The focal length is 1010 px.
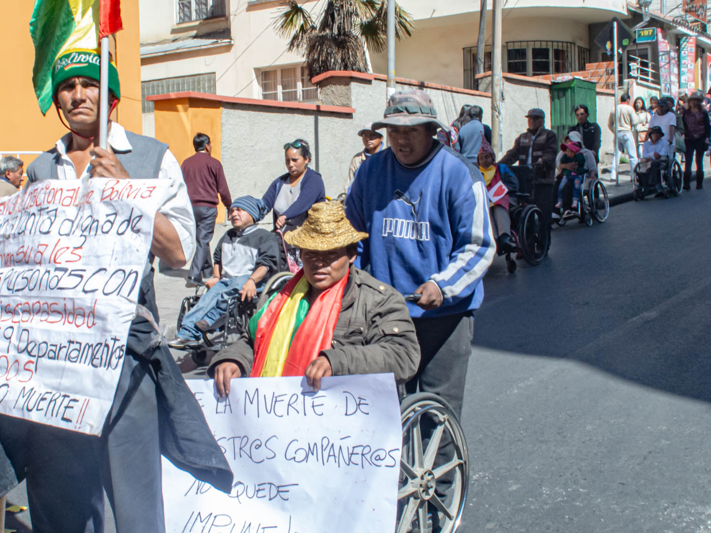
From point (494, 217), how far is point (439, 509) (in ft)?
25.4

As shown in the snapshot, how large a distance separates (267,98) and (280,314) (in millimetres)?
27139

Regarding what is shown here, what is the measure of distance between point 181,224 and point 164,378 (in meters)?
0.54

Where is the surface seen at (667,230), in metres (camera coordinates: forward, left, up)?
(14.86, -4.48, 0.52)

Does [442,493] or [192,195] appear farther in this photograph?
[192,195]

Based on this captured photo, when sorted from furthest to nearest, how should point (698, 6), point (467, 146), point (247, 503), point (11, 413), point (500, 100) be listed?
1. point (698, 6)
2. point (500, 100)
3. point (467, 146)
4. point (247, 503)
5. point (11, 413)

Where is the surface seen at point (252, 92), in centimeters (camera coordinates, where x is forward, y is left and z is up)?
(3161, 325, 549)

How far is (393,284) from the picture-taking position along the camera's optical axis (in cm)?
470

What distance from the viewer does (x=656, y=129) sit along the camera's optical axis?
19.4 meters

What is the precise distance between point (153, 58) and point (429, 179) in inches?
1186

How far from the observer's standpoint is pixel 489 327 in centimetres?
911

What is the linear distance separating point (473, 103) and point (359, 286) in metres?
20.4

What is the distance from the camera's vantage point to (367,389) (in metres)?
3.69

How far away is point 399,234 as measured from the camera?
4652 mm

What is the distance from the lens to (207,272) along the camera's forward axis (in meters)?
10.6

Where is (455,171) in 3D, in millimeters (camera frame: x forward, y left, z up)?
(4597, -448, 428)

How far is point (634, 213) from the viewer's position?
17.8m

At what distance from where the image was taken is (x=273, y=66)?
31128 millimetres

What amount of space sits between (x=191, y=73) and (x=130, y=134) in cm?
3017

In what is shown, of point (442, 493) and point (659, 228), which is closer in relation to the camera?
point (442, 493)

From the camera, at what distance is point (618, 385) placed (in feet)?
22.8

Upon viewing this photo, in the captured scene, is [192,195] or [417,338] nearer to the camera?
[417,338]

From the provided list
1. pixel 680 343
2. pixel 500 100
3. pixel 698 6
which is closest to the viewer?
pixel 680 343
